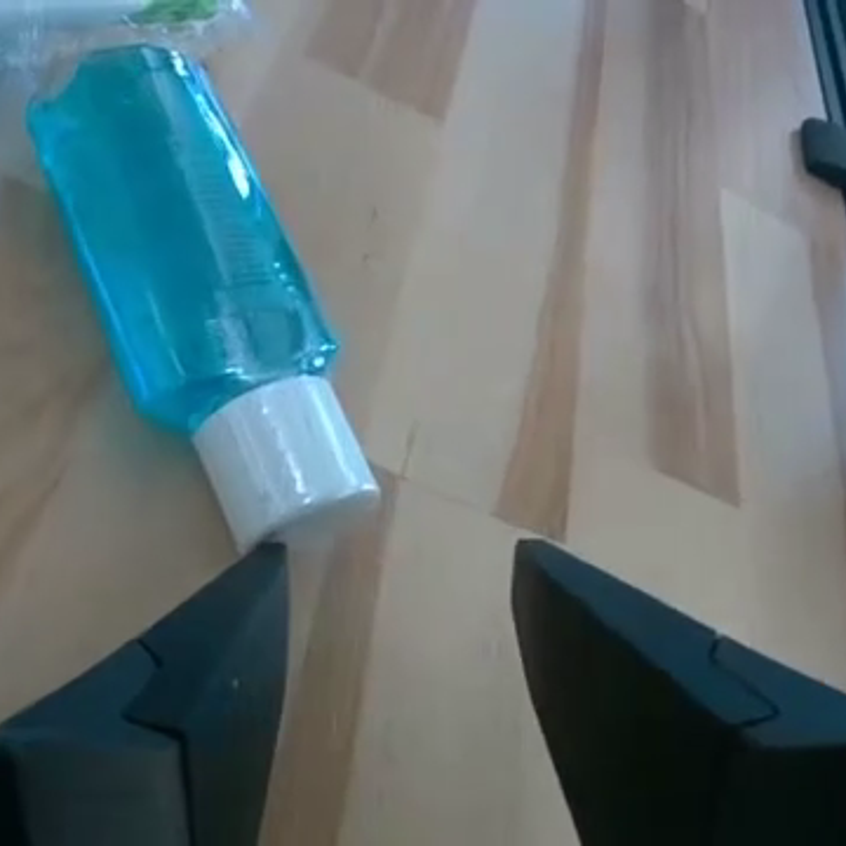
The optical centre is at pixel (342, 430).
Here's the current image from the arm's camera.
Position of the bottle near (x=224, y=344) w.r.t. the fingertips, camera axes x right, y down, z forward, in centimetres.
(-2.7, -3.2, 0.4)
